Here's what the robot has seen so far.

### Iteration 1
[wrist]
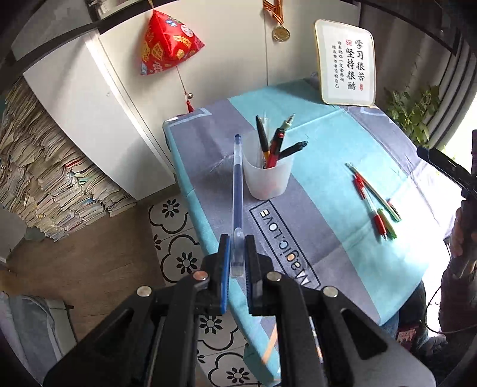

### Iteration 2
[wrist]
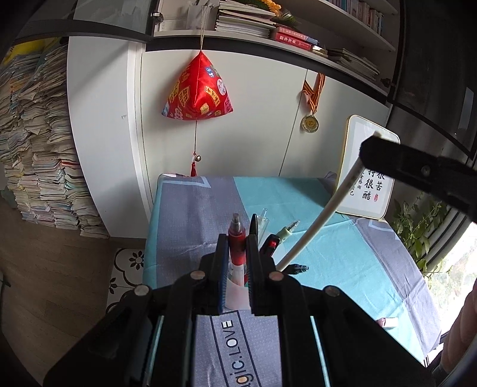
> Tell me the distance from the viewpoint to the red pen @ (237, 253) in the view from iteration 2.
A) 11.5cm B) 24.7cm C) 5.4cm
A) 11.5cm
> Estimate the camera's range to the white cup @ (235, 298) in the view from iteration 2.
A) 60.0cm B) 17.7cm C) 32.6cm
B) 17.7cm
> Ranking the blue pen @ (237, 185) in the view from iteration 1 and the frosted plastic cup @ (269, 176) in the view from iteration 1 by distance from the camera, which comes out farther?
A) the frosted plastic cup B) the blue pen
A) the frosted plastic cup
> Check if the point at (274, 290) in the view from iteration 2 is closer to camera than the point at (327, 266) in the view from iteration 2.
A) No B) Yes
B) Yes
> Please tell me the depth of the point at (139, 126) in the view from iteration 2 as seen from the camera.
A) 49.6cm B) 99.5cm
A) 49.6cm
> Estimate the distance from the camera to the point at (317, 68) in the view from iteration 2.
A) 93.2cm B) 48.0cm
B) 48.0cm
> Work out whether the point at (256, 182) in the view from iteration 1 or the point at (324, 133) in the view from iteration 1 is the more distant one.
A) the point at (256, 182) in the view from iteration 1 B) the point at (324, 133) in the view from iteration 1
B) the point at (324, 133) in the view from iteration 1
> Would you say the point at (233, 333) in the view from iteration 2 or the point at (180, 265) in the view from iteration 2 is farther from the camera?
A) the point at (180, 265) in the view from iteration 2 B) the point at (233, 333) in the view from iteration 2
A) the point at (180, 265) in the view from iteration 2
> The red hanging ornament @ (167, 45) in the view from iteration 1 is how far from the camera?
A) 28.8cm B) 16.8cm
A) 28.8cm
